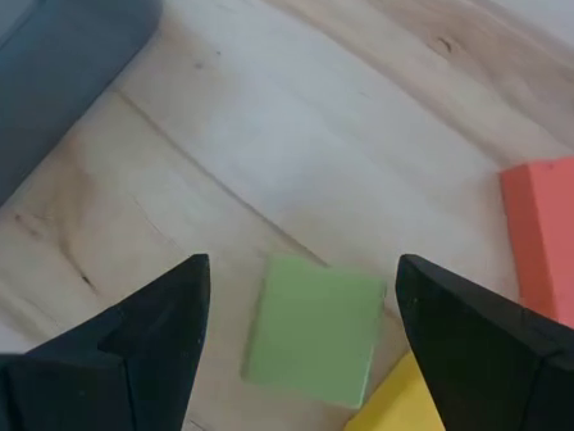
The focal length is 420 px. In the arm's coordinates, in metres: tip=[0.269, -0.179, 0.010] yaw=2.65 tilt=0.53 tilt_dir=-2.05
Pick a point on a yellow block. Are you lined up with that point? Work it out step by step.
Yellow block: pixel (399, 409)
Going straight down, the gripper lands at: (302, 272)
Gap right in the image: about 0.025 m
Gap up in the image: about -0.038 m
Image right, in the arm's axes = (cos(yaw), sin(yaw)) = (cos(2.65), sin(2.65)) = (-0.882, 0.472)
Image up, in the arm's axes = (-sin(yaw), cos(yaw)) = (-0.472, -0.882)
Move = gap right * image right + gap up * image up = 0.025 * (-0.882, 0.472) + (-0.038) * (-0.472, -0.882) = (-0.004, 0.045) m
New position = tip + move = (0.269, -0.179) + (-0.004, 0.045) = (0.265, -0.134) m
Distance to move = sqrt((-0.004)^2 + 0.045^2) = 0.045 m
Lined up (within 0.02 m)? 0.045 >= 0.02, so no
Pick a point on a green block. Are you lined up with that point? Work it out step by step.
Green block: pixel (314, 339)
Going straight down, the gripper lands at: (302, 272)
Gap right in the image: about 0.003 m
Gap up in the image: about -0.020 m
Image right, in the arm's axes = (cos(yaw), sin(yaw)) = (cos(2.65), sin(2.65)) = (-0.882, 0.472)
Image up, in the arm's axes = (-sin(yaw), cos(yaw)) = (-0.472, -0.882)
Move = gap right * image right + gap up * image up = 0.003 * (-0.882, 0.472) + (-0.020) * (-0.472, -0.882) = (0.007, 0.019) m
New position = tip + move = (0.269, -0.179) + (0.007, 0.019) = (0.276, -0.160) m
Distance to move = sqrt(0.007^2 + 0.019^2) = 0.02025 m
Lined up (within 0.02 m)? 0.02025 >= 0.02, so no
